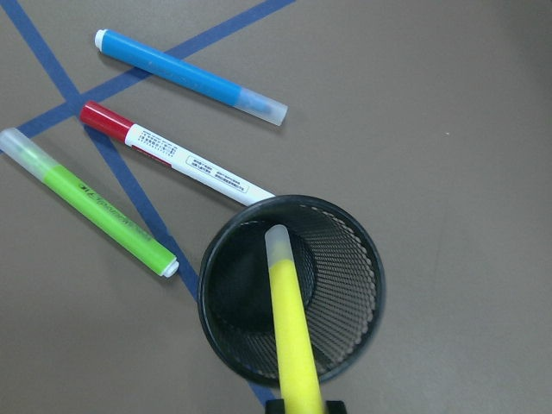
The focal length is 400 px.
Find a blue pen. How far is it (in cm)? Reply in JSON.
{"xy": [112, 43], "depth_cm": 25.8}
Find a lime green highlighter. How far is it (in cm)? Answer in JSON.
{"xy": [26, 153], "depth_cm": 24.3}
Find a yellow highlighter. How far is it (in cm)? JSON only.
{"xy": [299, 387], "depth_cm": 15.2}
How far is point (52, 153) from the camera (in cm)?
25.7
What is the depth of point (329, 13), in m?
0.306
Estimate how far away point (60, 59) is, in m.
0.262
